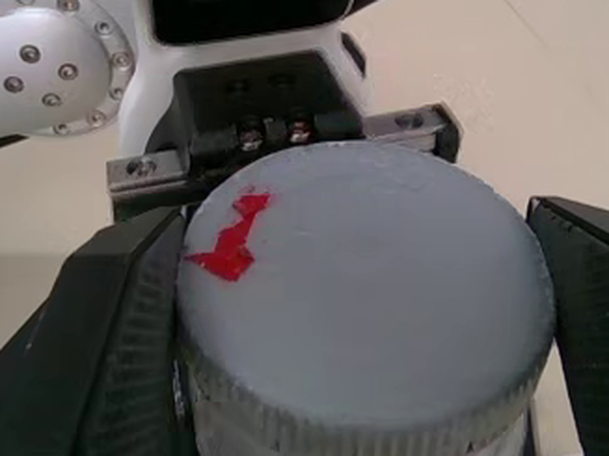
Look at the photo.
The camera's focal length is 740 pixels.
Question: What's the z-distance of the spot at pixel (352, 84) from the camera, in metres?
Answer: ~0.168 m

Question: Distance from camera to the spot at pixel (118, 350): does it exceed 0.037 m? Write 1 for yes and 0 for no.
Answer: 1

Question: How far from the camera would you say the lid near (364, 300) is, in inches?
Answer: ~3.6 in

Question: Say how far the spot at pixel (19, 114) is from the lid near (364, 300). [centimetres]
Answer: ~17.3 cm

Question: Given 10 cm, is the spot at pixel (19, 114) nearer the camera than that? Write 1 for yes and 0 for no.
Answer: 0

